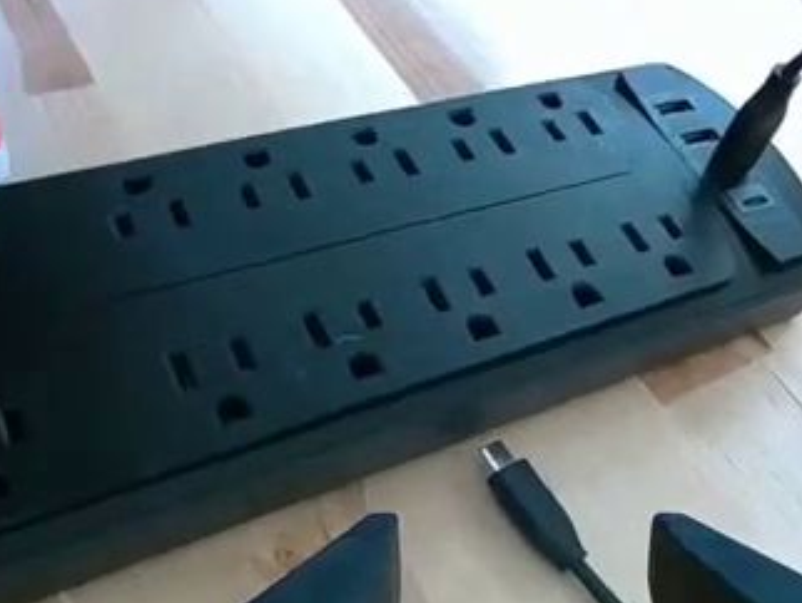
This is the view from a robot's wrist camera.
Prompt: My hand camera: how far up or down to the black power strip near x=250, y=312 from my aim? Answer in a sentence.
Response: According to the wrist camera, the black power strip sits relative to the claw's center line at 1.1cm up.

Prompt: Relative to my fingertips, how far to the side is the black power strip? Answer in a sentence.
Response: The TCP must translate sideways to align with the black power strip, by 6.6cm left.

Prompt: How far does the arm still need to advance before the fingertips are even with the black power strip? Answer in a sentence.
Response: The fingertips would draw even with the black power strip after a forward move of 9.5cm.

